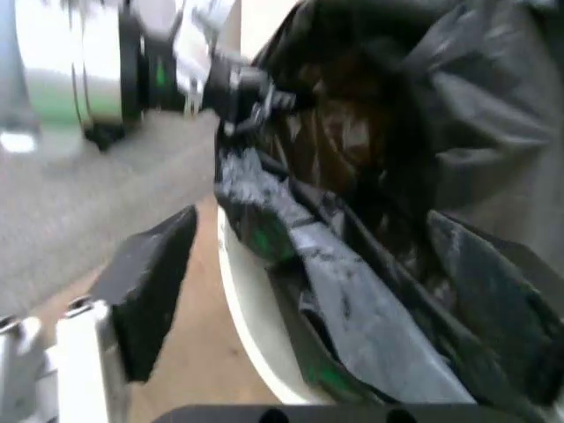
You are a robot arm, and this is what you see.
Operator: Tell me the distance from the viewpoint to the spot at pixel (170, 400). Report lengths in millimeters. Roughly is fine. Answer in JSON.
Robot: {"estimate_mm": 598}
Operator: Tell me the distance from the viewpoint to the spot at pixel (144, 142). Report lengths in millimeters. Roughly is fine. Answer in JSON.
Robot: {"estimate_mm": 1068}
Operator: Tell me the distance from the viewpoint to the spot at pixel (136, 152). Report lengths in millimeters. Roughly is fine. Answer in JSON.
Robot: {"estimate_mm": 1028}
Operator: Tell me the distance from the viewpoint to the spot at pixel (114, 181). Report lengths in millimeters. Roughly is fine. Answer in JSON.
Robot: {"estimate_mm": 934}
Operator: Tell me the distance from the viewpoint to the spot at pixel (191, 372). Report lengths in millimeters. Roughly is fine. Answer in JSON.
Robot: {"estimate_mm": 641}
Operator: Tell me the distance from the viewpoint to the spot at pixel (209, 318). Report lengths in millimeters. Roughly is fine. Answer in JSON.
Robot: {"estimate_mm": 722}
